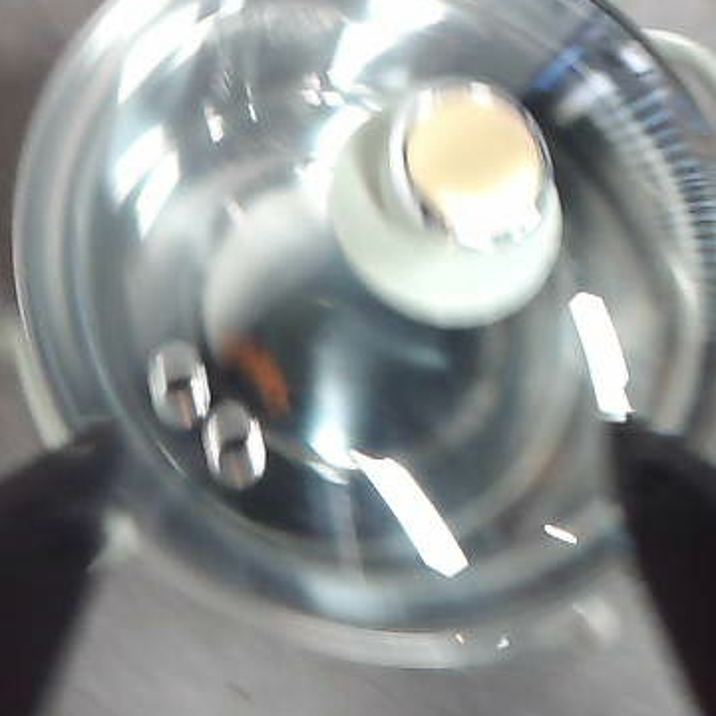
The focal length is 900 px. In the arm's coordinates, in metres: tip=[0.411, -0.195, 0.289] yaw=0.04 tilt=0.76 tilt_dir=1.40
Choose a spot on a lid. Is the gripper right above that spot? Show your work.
Lid: pixel (374, 213)
Going straight down, the gripper lands at: (272, 536)
Offset right in the picture ≈ 0.021 m
Offset up in the picture ≈ 0.082 m
Picture right, in the arm's axes = (cos(yaw), sin(yaw)) = (cos(0.04), sin(0.04)) = (0.999, 0.040)
Picture up, in the arm's axes = (-sin(yaw), cos(yaw)) = (-0.040, 0.999)
Move = offset right × picture right + offset up × picture up = 0.021 × (0.999, 0.040) + 0.082 × (-0.040, 0.999) = (0.018, 0.083) m
Goal = tip + move = (0.411, -0.195) + (0.018, 0.083) = (0.429, -0.112) m
Distance to move = √(0.018² + 0.083²) = 0.085 m
Lined up (within 0.02 m)? 0.085 ≥ 0.02, so no
